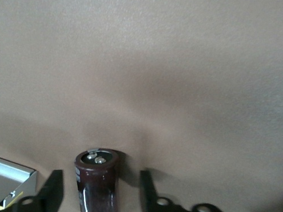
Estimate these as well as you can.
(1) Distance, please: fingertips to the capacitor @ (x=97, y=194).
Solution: About 2.9 cm from the capacitor @ (x=97, y=194).
